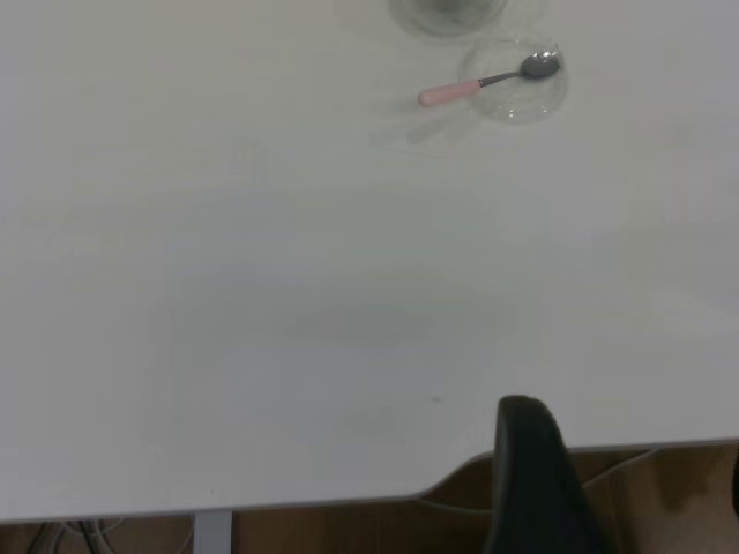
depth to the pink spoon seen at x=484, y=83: 585 millimeters.
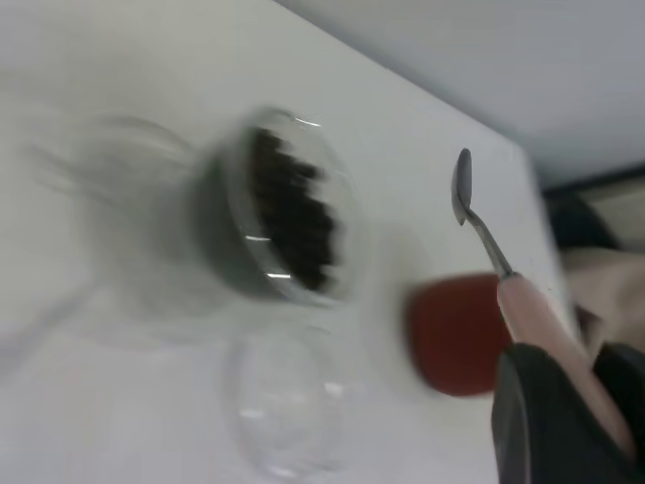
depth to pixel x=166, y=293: 290 millimeters.
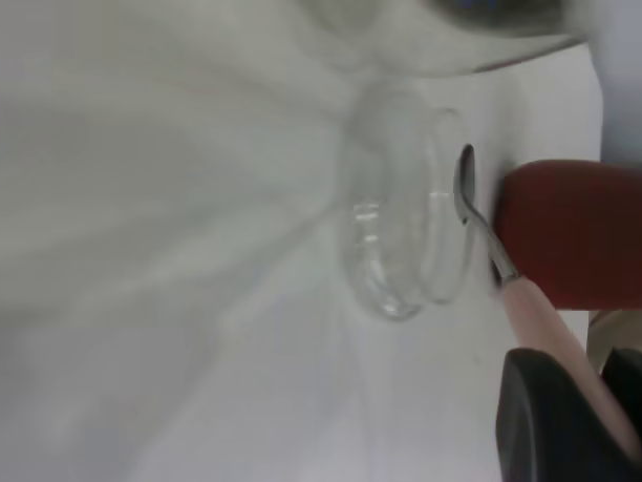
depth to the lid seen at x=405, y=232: 271 millimeters.
